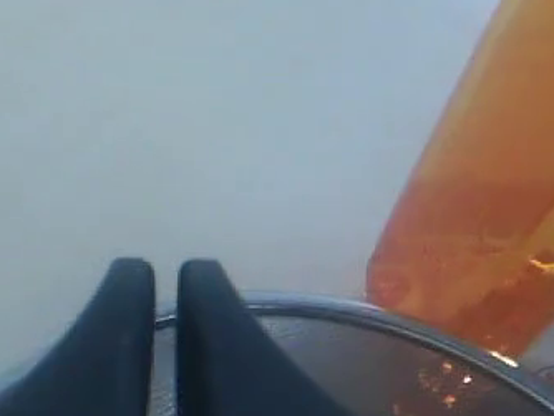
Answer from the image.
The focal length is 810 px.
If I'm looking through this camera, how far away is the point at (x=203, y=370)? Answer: 8.2 cm or so.
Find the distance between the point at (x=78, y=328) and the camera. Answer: I'd say 9.2 cm.
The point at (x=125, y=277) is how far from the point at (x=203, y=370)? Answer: Looks like 2.8 cm.
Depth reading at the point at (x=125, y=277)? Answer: Roughly 10.6 cm.
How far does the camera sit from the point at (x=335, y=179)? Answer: Close to 35.3 cm.
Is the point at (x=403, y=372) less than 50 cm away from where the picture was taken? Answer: Yes
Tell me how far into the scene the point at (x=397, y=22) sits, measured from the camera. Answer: Looks like 42.1 cm.
